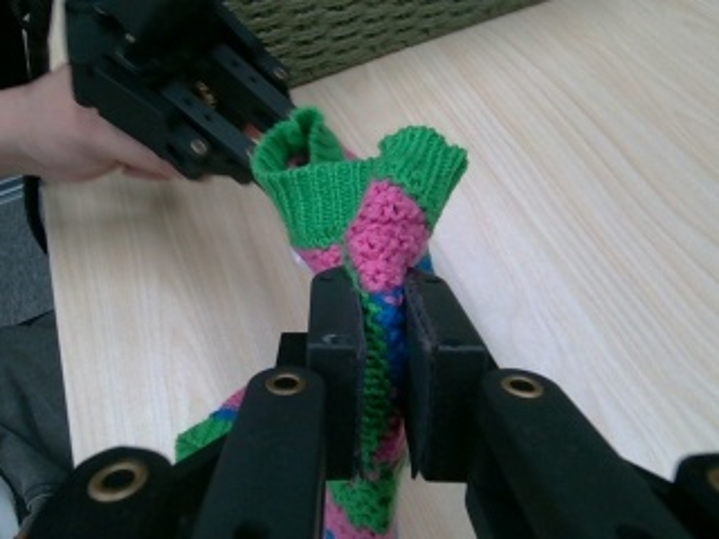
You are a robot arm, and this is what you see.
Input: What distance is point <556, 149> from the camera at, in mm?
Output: 324 mm
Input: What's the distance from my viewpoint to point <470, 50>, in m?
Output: 0.377 m
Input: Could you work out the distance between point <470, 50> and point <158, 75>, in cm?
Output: 25.9 cm
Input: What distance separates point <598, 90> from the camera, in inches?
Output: 13.6 in
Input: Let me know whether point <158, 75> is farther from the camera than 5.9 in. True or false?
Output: true
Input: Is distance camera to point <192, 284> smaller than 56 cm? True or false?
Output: true
